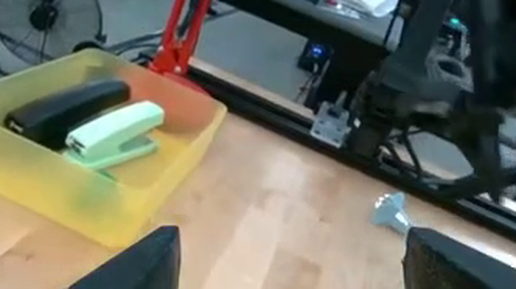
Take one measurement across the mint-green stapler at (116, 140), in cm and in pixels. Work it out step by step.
Real size ≈ 5.4 cm
Edges: (107, 113), (123, 162)
Size in the image = √((123 - 107)² + (162 - 113)²) = 52 px
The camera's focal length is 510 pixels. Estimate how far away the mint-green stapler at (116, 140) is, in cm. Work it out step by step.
Depth = focal length · real size / size in the image = 510 · 5.4 / 52 = 53.0 cm
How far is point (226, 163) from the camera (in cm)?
62.8
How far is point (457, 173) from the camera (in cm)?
88.8
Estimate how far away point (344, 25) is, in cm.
103.1
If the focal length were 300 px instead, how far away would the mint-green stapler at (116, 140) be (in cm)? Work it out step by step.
Depth = focal length · real size / size in the image = 300 · 5.4 / 52 = 31.2 cm
